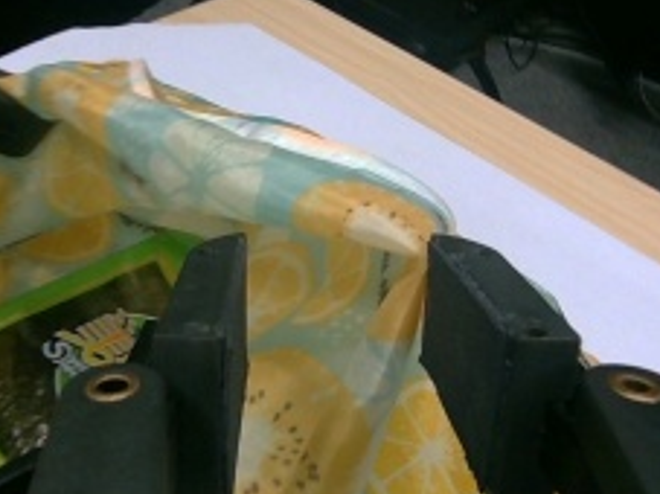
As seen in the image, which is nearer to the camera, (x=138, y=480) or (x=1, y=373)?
(x=138, y=480)

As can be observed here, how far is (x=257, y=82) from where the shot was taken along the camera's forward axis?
415 mm

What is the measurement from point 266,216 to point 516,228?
0.207 metres

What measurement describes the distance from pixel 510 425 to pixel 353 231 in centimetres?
10.7

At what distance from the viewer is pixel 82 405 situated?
6.2cm

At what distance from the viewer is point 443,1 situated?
5.019ft

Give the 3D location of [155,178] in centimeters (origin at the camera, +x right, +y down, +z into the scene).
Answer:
(-5.7, -2.2, 20.1)

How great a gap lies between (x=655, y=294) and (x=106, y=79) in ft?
0.945

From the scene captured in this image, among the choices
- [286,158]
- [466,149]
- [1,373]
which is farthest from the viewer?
[466,149]

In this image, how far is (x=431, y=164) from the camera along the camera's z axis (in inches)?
15.16

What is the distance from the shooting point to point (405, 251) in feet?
0.584

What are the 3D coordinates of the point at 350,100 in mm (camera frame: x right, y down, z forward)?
(12, -97, 418)

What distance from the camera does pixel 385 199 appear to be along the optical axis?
0.186 m

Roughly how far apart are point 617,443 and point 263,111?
0.354 m

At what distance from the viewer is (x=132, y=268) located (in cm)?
26.9

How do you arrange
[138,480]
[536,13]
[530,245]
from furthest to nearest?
1. [536,13]
2. [530,245]
3. [138,480]

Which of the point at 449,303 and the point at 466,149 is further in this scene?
the point at 466,149

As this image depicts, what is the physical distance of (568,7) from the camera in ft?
6.040

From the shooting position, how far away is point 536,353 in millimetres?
74

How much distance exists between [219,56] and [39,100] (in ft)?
0.793

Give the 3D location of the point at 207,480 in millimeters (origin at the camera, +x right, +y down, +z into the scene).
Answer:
(-15, 28, 75)

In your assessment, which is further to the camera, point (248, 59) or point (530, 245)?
point (248, 59)

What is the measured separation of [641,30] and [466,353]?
173.3cm
